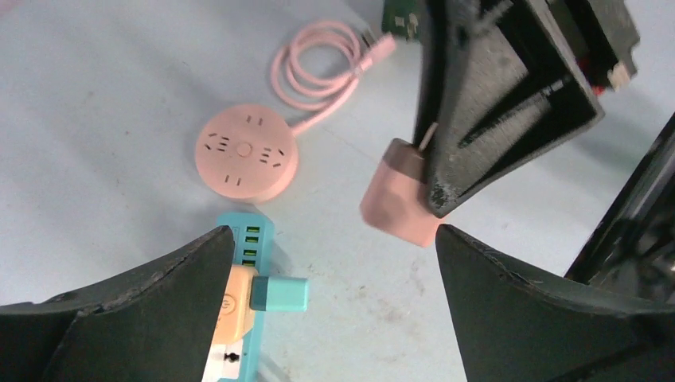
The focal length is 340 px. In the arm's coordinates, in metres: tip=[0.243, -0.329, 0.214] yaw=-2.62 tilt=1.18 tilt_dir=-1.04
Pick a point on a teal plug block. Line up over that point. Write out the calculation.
Teal plug block: pixel (279, 294)
Where the gripper would land: (341, 268)
Error right in the picture ≈ -0.048 m
Error up in the picture ≈ -0.025 m
Picture right, in the arm's axes = (cos(yaw), sin(yaw)) = (cos(-2.62), sin(-2.62)) = (-0.867, -0.498)
Picture up, in the arm's axes = (-sin(yaw), cos(yaw)) = (0.498, -0.867)
Move = error right · picture right + error up · picture up = -0.048 · (-0.867, -0.498) + (-0.025) · (0.498, -0.867) = (0.029, 0.046) m
Goal = tip + move = (0.243, -0.329) + (0.029, 0.046) = (0.272, -0.283) m
Length of the move = √(0.029² + 0.046²) = 0.054 m
Lined up before moving (within 0.02 m)? 0.054 ≥ 0.02, so no
